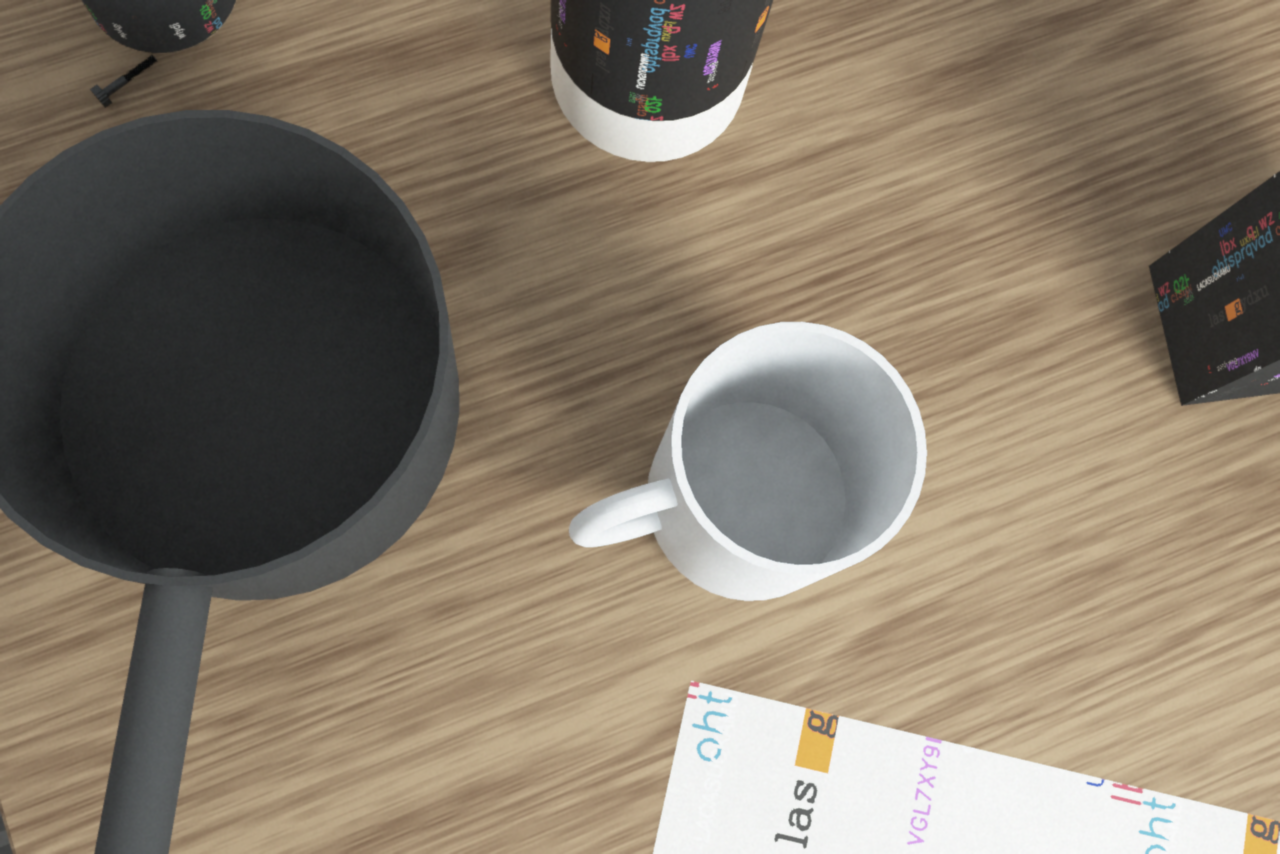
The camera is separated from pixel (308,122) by fifty-six centimetres.
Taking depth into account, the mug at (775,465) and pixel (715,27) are eighteen centimetres apart.
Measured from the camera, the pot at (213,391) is fifty-two centimetres away.
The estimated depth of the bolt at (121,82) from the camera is fifty-five centimetres.
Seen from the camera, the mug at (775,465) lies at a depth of fifty-three centimetres.
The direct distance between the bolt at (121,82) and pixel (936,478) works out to thirty-nine centimetres.
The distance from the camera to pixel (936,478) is fifty-four centimetres.
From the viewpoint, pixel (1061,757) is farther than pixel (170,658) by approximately eleven centimetres.
